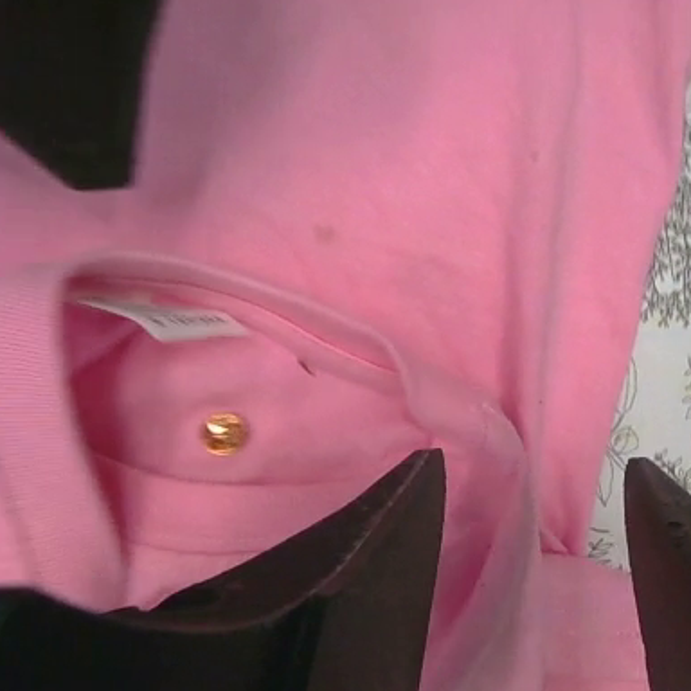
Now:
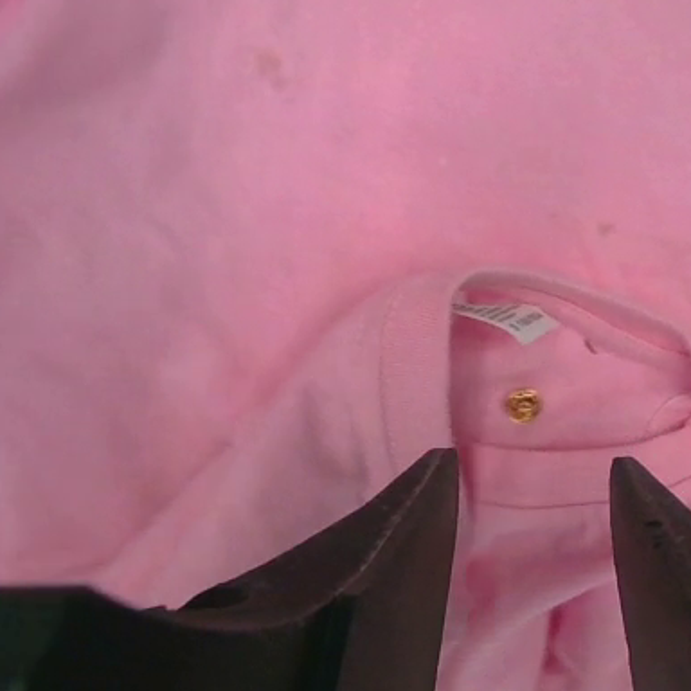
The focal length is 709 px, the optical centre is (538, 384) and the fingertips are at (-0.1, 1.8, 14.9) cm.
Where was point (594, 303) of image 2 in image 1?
[290, 308]
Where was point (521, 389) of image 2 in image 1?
[222, 414]
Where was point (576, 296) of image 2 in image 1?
[268, 300]
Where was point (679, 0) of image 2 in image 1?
out of view
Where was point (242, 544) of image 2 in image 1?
out of view
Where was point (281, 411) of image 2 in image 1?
out of view
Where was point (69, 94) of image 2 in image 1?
out of view
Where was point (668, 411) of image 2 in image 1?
[396, 442]
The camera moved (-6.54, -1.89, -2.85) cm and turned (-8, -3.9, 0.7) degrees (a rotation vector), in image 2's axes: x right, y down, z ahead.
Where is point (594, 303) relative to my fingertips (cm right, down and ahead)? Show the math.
Match in image 1: (290, 308)
Lens distortion: small
Without the rotation = (290, 308) rotated by (8, 3.9, -0.7) degrees = (336, 211)
Parallax in x = 336 - 594 = -258 px
Pixels from centre = 336 - 538 = -202 px
Depth = (focal length * move right - pixels from centre * move ahead) / parallax = (709 * (-6.54) - (-202) * (-2.85)) / (-258) = (-4636.86 - 575.7) / (-258) = -5212.56 / (-258) = 20.2 cm
Right of the camera = (x - centre x) * depth / focal length = (594 - 538) * 20.2 / 709 = 1.6 cm
Down from the camera = (y - centre y) * depth / focal length = (303 - 384) * 20.2 / 709 = -2.3 cm
From the fingertips = (right, down, depth) - fingertips = (1.6, -2.3, 20.2) - (-0.1, 1.8, 14.9) = (1.7, -4.1, 5.3) cm
Between the fingers? no
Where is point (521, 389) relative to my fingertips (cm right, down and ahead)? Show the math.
Match in image 1: (222, 414)
Lens distortion: small
Without the rotation = (222, 414) rotated by (8, 3.9, -0.7) degrees = (277, 319)
Parallax in x = 277 - 521 = -244 px
Pixels from centre = 277 - 538 = -261 px
Depth = (focal length * move right - pixels from centre * move ahead) / parallax = (709 * (-6.54) - (-261) * (-2.85)) / (-244) = (-4636.86 - 743.85) / (-244) = -5380.71 / (-244) = 22.1 cm
Right of the camera = (x - centre x) * depth / focal length = (521 - 538) * 22.1 / 709 = -0.5 cm
Down from the camera = (y - centre y) * depth / focal length = (389 - 384) * 22.1 / 709 = 0.2 cm
From the fingertips = (right, down, depth) - fingertips = (-0.5, 0.2, 22.1) - (-0.1, 1.8, 14.9) = (-0.4, -1.6, 7.2) cm
Between the fingers? no
